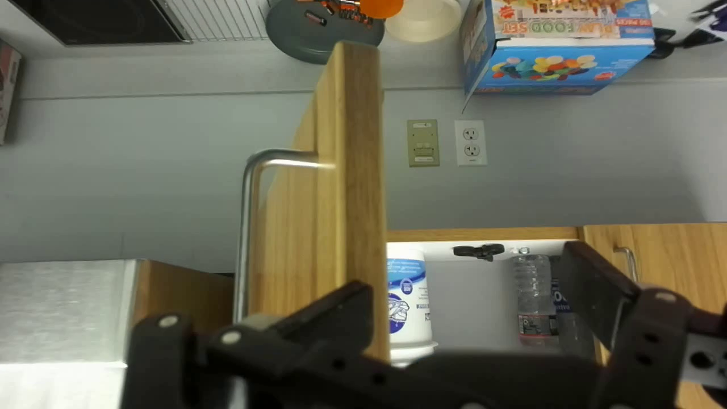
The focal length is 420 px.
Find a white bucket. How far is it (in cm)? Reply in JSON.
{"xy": [410, 324], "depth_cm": 61.3}
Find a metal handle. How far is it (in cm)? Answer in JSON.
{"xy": [625, 250], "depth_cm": 54.1}
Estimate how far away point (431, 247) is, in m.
0.63
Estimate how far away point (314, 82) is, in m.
1.03
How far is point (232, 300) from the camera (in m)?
0.52
